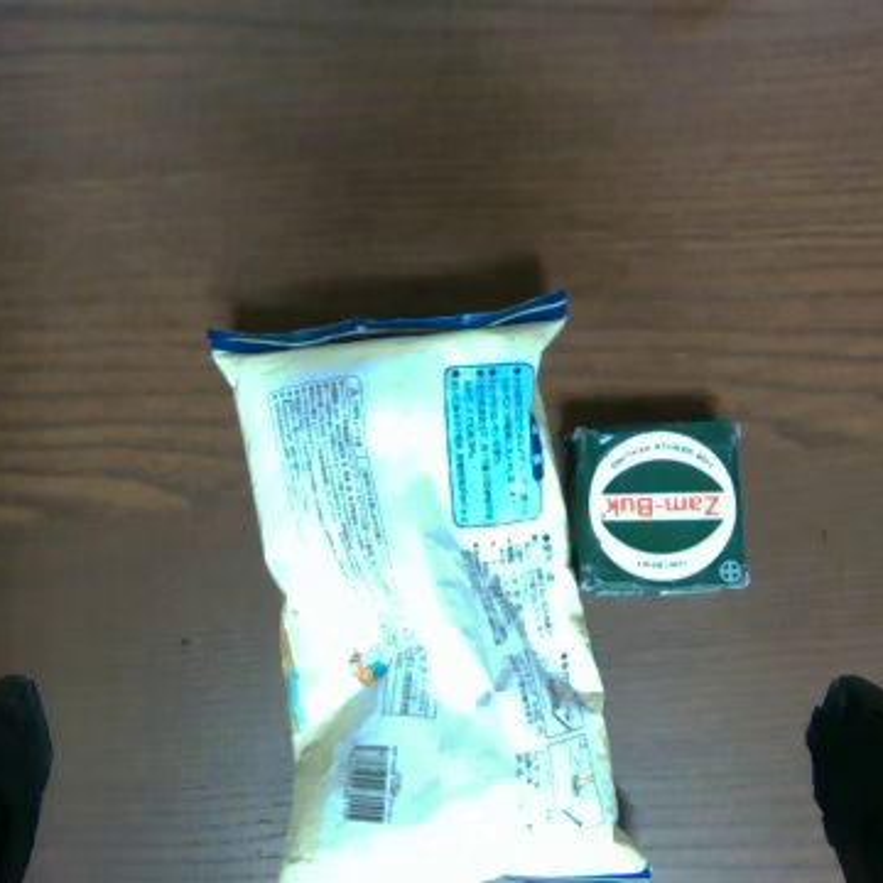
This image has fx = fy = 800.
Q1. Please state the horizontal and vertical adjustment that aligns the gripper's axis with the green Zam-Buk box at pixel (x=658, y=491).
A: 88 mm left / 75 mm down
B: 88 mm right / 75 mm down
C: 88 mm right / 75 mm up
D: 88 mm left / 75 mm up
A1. B: 88 mm right / 75 mm down

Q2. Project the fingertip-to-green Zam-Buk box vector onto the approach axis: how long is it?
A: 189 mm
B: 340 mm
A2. A: 189 mm

